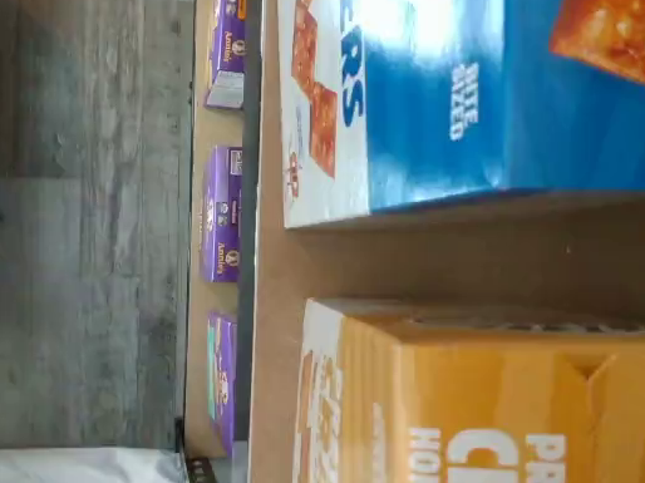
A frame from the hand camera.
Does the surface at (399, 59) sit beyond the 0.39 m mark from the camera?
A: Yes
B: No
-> B
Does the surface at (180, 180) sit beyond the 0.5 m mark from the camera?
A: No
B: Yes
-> B
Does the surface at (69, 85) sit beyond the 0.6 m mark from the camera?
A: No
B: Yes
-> B
